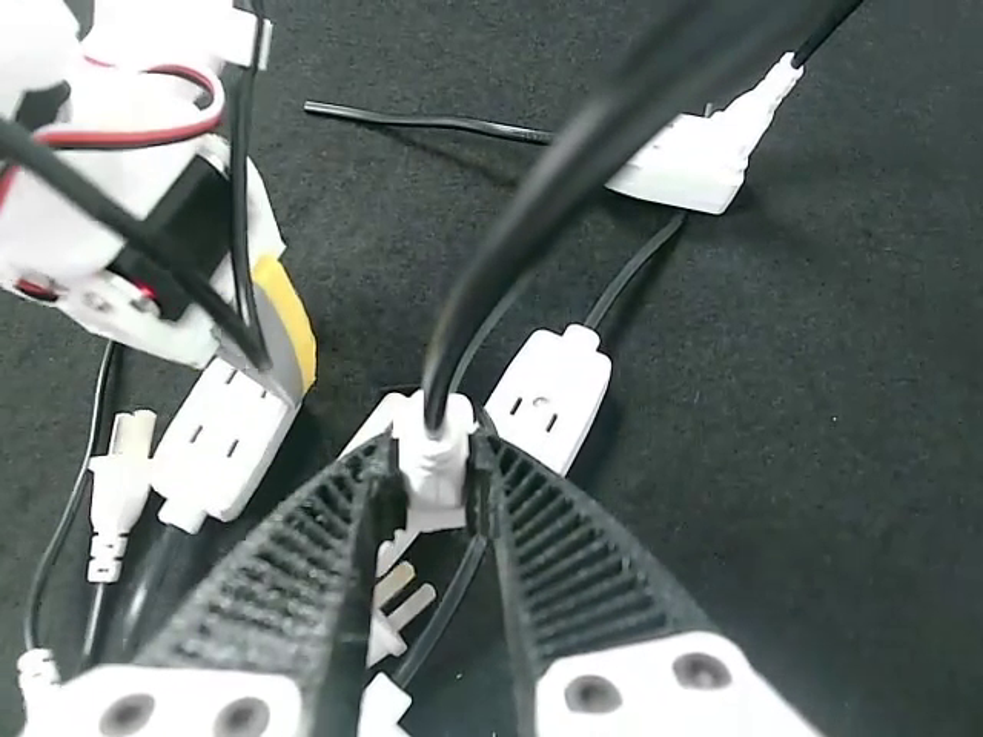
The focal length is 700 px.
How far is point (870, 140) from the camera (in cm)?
27.4
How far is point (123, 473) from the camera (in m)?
0.220
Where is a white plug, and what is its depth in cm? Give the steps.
Pixel: (120, 475)
Opposite edges: (109, 582), (125, 414)
Span in pixels = √((125 - 109)² + (582 - 414)²) = 169 px
Actual span ≈ 5.3 cm
Depth = focal length · actual span / span in pixels = 700 · 5.3 / 169 = 22.0 cm
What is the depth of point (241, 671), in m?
0.077
